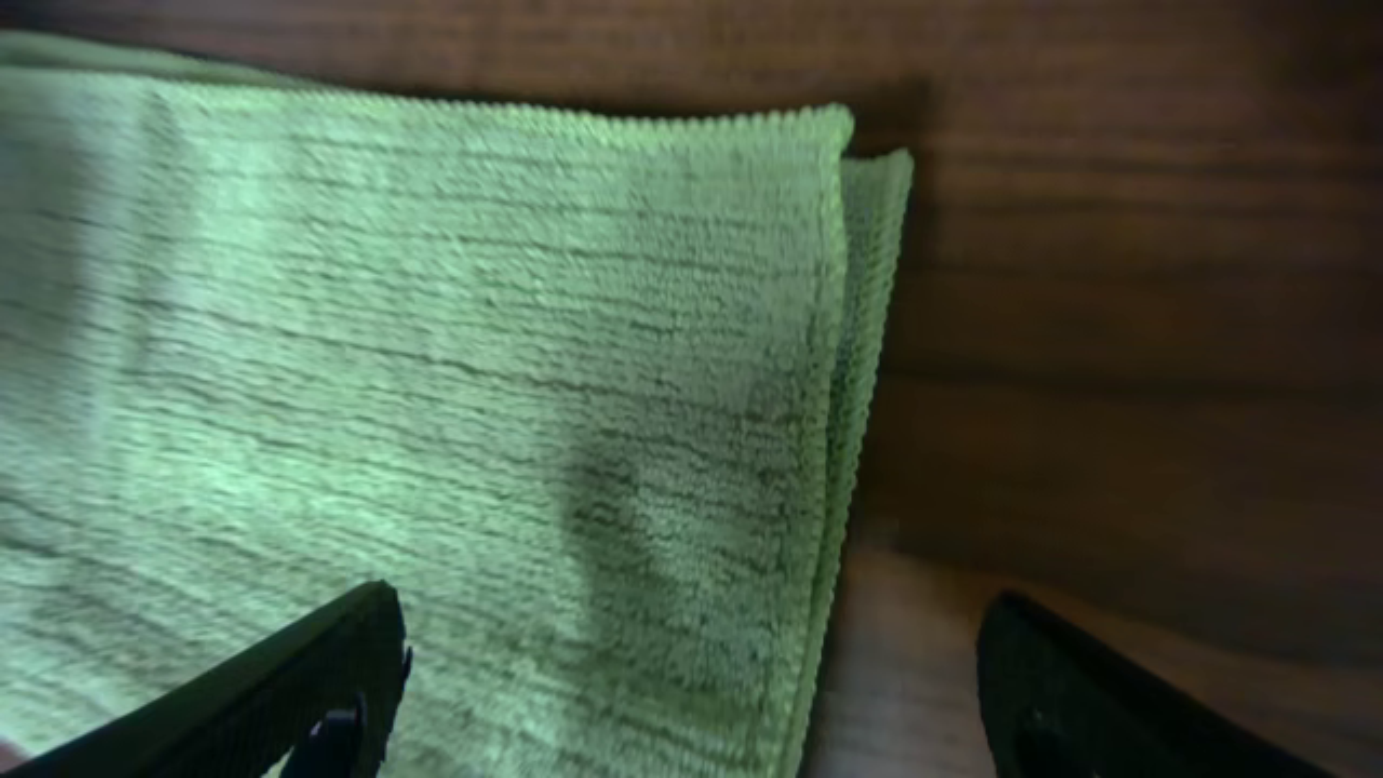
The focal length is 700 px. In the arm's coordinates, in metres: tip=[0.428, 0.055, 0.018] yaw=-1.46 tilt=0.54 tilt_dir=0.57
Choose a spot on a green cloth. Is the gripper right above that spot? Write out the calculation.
Green cloth: pixel (439, 346)
Spot straight below the gripper: (721, 601)
Gap right in the image: about -0.056 m
Gap up in the image: about 0.045 m
Image right, in the arm's axes = (cos(yaw), sin(yaw)) = (cos(-1.46), sin(-1.46)) = (0.111, -0.994)
Image up, in the arm's axes = (-sin(yaw), cos(yaw)) = (0.994, 0.111)
Move = gap right * image right + gap up * image up = -0.056 * (0.111, -0.994) + 0.045 * (0.994, 0.111) = (0.039, 0.061) m
Goal = tip + move = (0.428, 0.055) + (0.039, 0.061) = (0.467, 0.116) m
Length of the move = sqrt(0.039^2 + 0.061^2) = 0.072 m
Lined up (within 0.02 m)? 0.072 >= 0.02, so no
